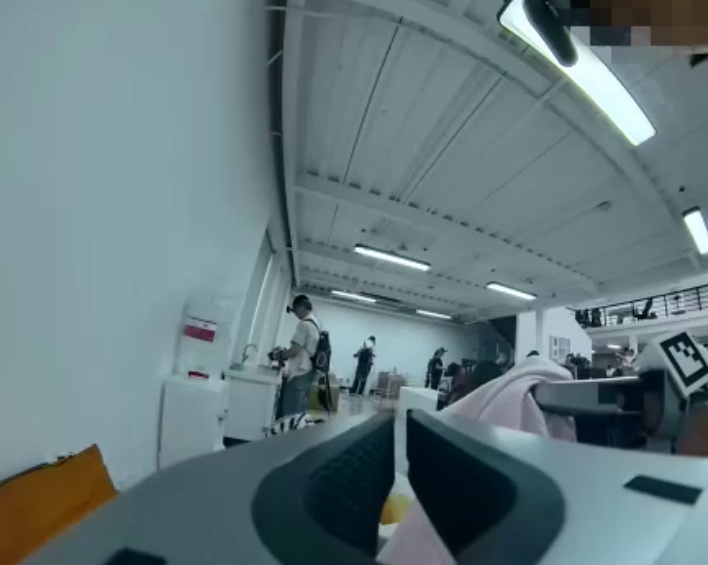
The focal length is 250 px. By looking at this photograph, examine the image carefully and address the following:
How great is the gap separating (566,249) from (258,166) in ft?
12.411

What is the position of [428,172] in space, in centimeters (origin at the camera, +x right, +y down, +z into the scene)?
(68.1, -105.0, 216.0)

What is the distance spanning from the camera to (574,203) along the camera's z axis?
6.147 feet

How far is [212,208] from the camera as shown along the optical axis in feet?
4.343

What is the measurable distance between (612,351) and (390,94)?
232.48 inches

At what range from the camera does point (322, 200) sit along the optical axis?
9.787 ft

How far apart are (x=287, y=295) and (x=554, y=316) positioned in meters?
5.271

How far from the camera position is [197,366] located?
3.838 ft

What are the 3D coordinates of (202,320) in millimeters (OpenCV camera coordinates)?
(-775, 186, 1192)

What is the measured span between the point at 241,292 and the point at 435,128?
215.4 centimetres

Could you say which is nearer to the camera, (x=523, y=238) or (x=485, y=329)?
(x=523, y=238)

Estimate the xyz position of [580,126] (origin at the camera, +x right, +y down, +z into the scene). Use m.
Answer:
(1.464, -1.076, 1.076)

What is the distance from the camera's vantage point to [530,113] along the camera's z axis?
4.072ft

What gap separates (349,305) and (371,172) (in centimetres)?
266.1

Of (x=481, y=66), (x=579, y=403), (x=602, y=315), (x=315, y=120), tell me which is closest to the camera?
(x=579, y=403)

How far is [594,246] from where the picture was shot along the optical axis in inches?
93.04

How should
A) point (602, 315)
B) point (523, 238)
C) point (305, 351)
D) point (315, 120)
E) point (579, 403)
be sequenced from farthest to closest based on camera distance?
point (602, 315)
point (523, 238)
point (305, 351)
point (315, 120)
point (579, 403)

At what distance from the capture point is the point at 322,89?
5.156ft

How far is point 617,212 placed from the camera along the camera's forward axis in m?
1.690

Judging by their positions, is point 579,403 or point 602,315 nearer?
point 579,403

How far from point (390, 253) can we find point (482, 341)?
2.870m

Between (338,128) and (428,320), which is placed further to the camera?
(428,320)

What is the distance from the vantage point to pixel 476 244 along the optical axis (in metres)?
2.882
